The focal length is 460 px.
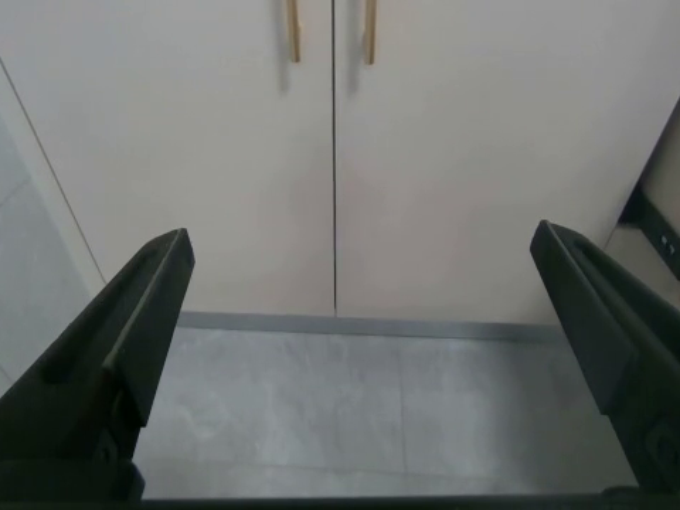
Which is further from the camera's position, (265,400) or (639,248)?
(265,400)

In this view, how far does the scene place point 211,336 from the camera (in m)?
0.914

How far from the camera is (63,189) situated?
655mm

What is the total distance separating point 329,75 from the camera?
1.757ft

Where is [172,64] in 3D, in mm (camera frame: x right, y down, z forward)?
(-197, -222, 534)

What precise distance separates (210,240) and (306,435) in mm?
362

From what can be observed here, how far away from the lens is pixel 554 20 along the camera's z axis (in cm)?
48.5

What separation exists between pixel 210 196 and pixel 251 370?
0.364 metres

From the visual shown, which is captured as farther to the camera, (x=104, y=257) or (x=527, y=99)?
(x=104, y=257)

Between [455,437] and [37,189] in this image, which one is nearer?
[37,189]

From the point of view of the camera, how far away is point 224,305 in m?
0.808

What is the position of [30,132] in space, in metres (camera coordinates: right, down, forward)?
(-0.411, -0.163, 0.597)

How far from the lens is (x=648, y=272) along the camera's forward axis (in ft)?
2.264

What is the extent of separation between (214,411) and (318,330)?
0.809 feet

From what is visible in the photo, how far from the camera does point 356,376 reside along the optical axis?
0.852 metres

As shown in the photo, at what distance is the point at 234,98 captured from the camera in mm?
558

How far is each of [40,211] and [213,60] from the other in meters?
0.361
